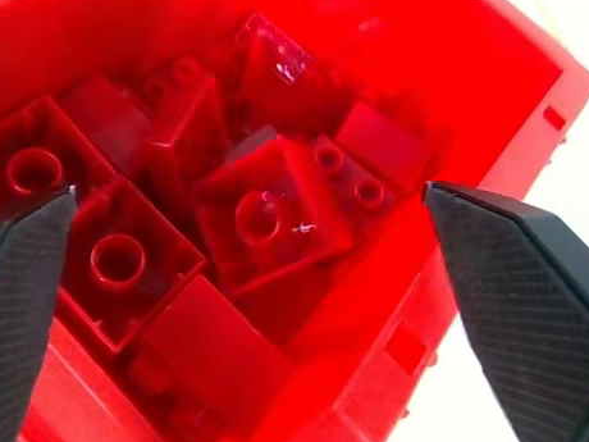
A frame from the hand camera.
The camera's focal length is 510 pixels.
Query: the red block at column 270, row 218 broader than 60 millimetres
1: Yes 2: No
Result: 2
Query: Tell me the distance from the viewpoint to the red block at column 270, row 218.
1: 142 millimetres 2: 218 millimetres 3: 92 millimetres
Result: 1
